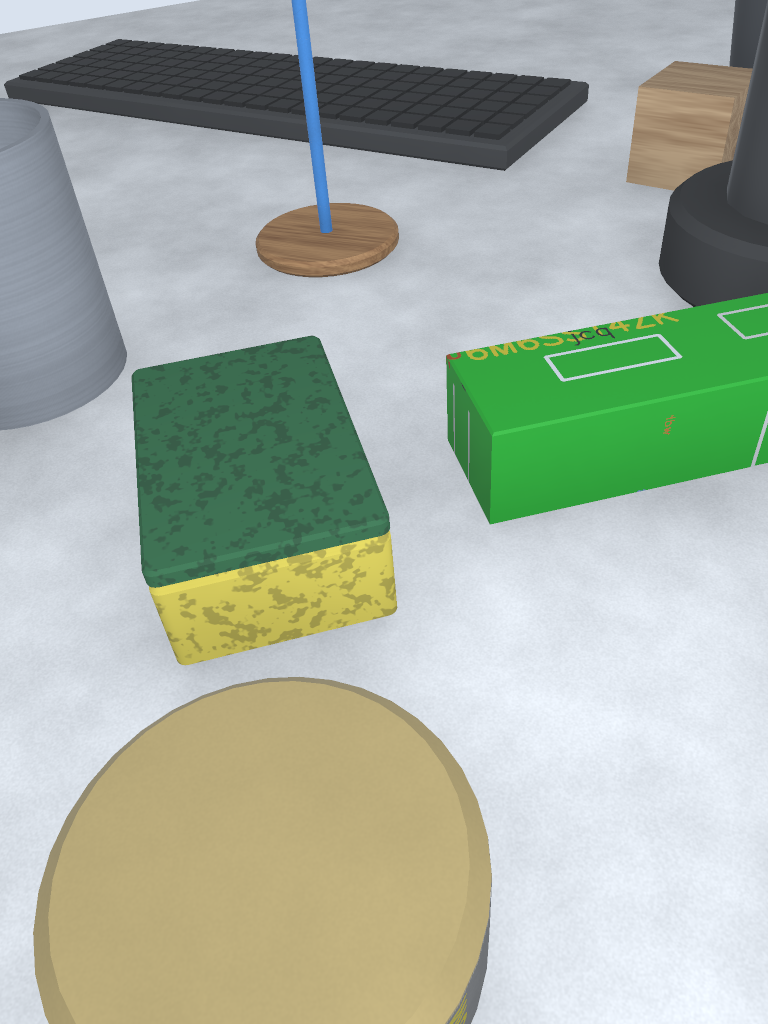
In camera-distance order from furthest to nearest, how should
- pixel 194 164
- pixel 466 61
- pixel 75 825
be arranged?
pixel 466 61, pixel 194 164, pixel 75 825

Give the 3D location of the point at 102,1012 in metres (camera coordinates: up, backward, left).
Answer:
(-0.082, -0.134, 0.046)

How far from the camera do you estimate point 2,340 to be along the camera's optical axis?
29.5 cm

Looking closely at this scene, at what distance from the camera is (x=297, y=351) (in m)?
0.272

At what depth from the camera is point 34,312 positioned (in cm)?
29.5

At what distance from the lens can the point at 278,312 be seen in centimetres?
37.2

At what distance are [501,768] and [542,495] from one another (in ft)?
0.301

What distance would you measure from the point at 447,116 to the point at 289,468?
0.365 m

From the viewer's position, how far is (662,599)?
234mm

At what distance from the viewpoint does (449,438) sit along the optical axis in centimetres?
29.0

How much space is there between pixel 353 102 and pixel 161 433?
384 millimetres

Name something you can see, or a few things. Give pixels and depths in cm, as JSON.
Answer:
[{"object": "sponge", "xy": [256, 501], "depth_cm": 21.8}, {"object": "can", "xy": [270, 870], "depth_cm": 14.9}]

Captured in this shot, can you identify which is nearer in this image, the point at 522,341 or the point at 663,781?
the point at 663,781

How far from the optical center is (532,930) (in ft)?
0.561

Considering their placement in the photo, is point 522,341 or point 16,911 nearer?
point 16,911

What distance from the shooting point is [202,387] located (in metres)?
0.260

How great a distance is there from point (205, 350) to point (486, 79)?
0.334 metres

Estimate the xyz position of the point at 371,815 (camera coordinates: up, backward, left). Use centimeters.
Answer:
(-5.8, -15.5, 0.2)
